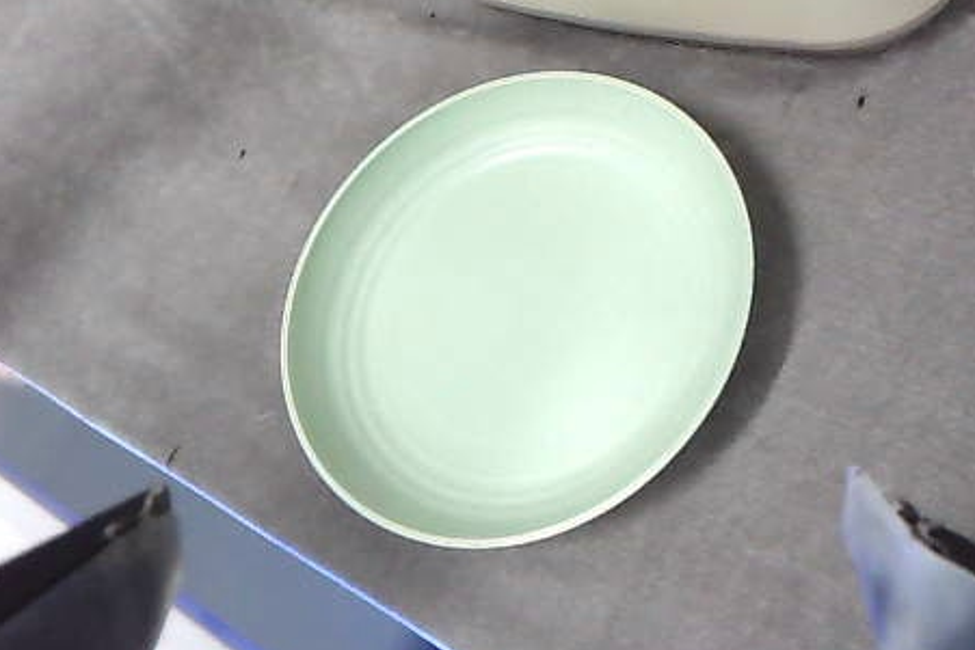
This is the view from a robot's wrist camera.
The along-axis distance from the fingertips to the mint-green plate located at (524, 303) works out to 25.4 centimeters.
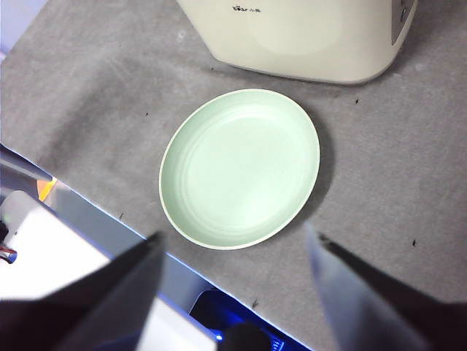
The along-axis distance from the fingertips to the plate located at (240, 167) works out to 25.3 centimeters.
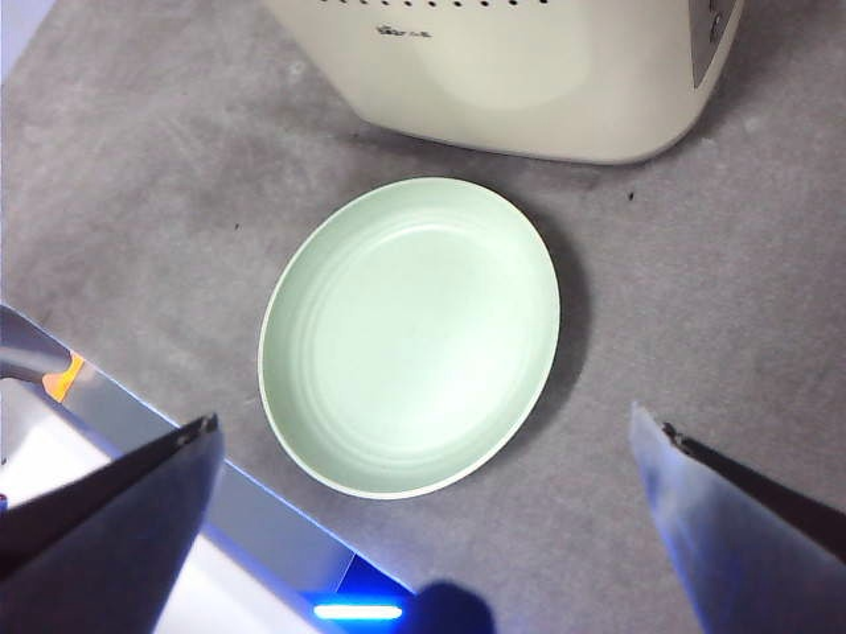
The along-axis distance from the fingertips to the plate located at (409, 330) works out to 22.6 centimeters.
